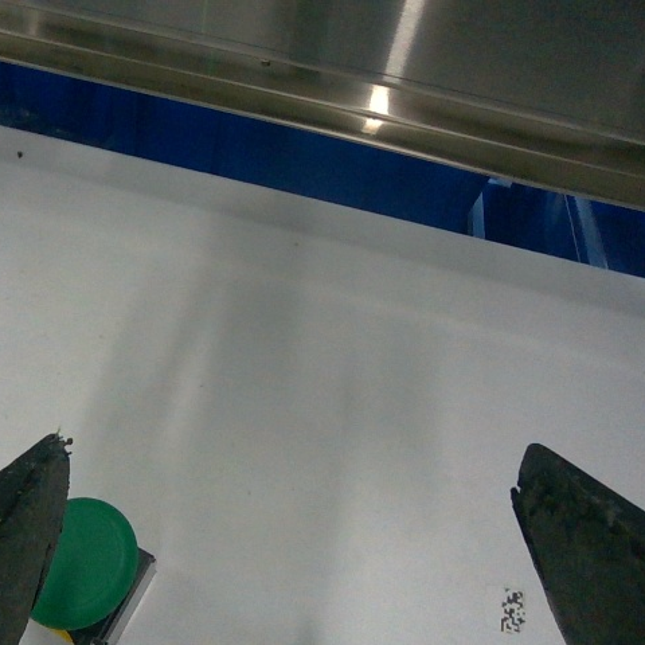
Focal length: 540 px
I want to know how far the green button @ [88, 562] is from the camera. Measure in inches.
About 6.4 in.
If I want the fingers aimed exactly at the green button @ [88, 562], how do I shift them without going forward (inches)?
Left by 2.2 in, down by 2.8 in.
